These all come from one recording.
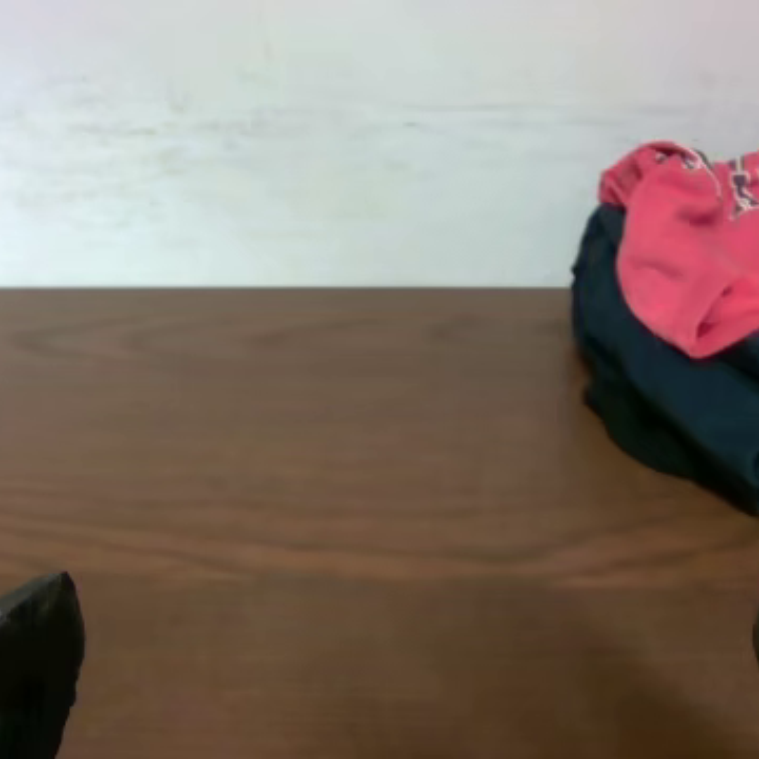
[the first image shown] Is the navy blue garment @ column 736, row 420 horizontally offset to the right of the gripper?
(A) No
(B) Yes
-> (B)
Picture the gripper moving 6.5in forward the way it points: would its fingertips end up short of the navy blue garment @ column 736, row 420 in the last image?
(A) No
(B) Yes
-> (B)
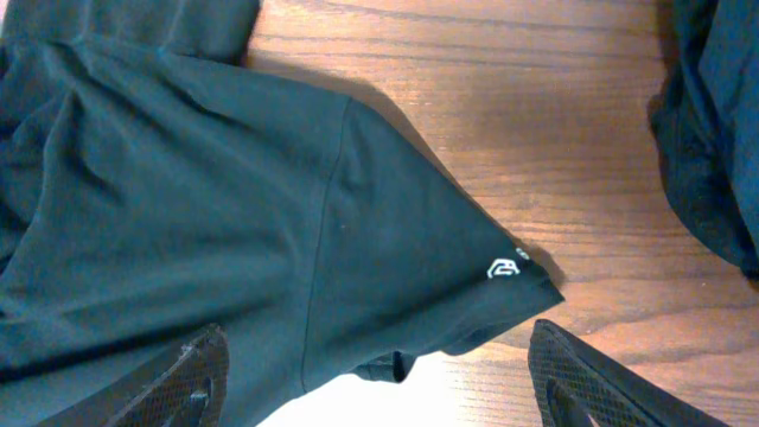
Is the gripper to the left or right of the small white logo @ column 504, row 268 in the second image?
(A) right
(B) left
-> (B)
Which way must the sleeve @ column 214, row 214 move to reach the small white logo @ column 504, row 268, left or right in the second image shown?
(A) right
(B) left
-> (A)
